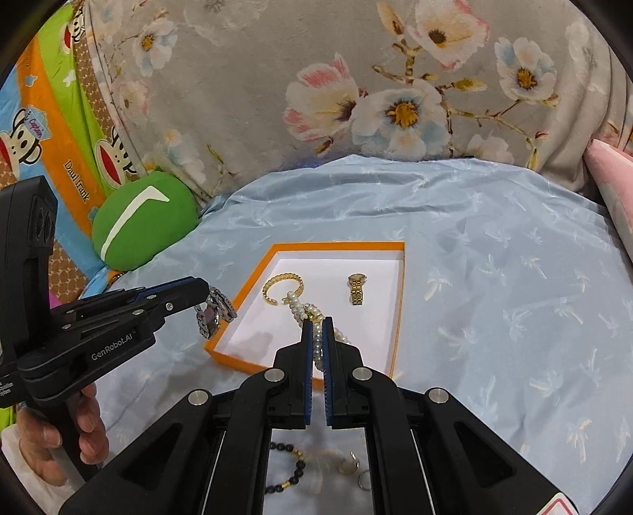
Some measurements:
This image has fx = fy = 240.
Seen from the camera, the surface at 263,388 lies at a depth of 3 in.
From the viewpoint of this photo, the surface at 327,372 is 3 in away.
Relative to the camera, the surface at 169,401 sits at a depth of 9 in.
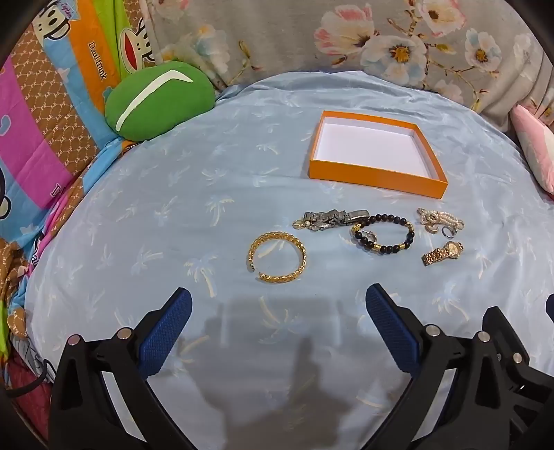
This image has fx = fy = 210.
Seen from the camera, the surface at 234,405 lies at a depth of 5 in.
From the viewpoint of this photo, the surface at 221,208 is 11 in away.
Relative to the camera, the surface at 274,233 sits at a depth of 9 in.
